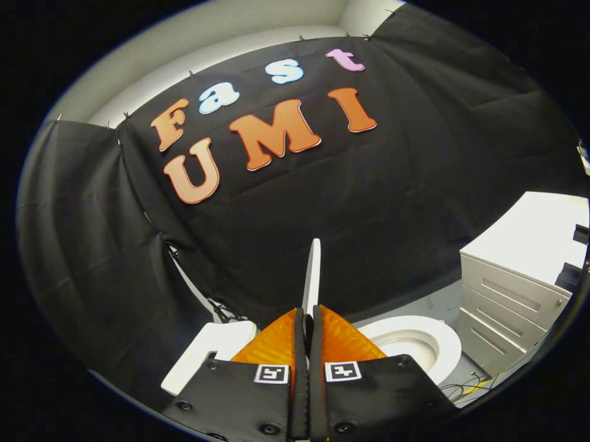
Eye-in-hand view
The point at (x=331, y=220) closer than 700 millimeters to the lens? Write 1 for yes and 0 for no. 0
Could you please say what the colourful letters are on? The black cloth backdrop
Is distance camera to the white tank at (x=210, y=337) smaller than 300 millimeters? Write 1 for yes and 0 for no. 0
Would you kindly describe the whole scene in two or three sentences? A gripper with orange fingers reaches toward a white toilet, and a white drawer cabinet stands to the right. Behind them hangs a large black cloth with colourful letters spelling "Fast UMI".
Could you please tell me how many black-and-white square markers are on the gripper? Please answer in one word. Two
